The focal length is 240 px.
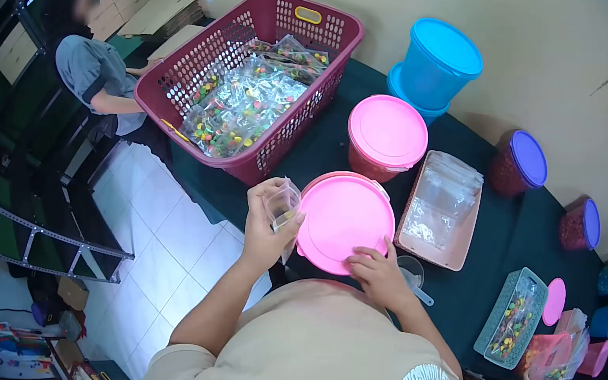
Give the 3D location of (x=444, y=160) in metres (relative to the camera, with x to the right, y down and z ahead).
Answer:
(0.429, -0.086, 0.640)

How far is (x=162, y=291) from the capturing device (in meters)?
1.337

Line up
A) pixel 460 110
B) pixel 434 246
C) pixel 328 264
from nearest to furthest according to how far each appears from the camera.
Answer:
pixel 328 264, pixel 434 246, pixel 460 110

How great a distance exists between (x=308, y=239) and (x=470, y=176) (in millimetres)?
552

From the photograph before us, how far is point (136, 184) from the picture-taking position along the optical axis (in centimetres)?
166.3

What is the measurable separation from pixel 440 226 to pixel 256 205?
59.1 cm

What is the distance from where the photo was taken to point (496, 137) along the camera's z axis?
0.745 m

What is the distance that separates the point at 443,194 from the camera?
64.4cm

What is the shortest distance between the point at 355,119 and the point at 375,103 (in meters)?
0.075

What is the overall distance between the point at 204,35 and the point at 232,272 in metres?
0.661

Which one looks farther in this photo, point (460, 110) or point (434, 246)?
point (460, 110)

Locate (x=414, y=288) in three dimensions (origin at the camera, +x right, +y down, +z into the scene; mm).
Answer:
(292, 266, 557)

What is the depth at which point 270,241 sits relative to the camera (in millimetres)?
326

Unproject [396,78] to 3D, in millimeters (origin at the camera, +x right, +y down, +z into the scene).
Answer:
(274, -328, 619)

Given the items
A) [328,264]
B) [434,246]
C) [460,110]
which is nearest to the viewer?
[328,264]

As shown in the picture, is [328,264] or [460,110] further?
[460,110]

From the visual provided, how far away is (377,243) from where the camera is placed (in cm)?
46.9

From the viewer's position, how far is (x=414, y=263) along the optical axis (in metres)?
0.600

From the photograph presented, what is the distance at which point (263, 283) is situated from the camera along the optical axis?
4.444ft

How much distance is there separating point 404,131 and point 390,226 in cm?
25.3

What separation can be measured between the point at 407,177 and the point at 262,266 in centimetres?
60.2

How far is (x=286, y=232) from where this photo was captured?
0.322m

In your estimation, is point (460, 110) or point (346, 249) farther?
point (460, 110)
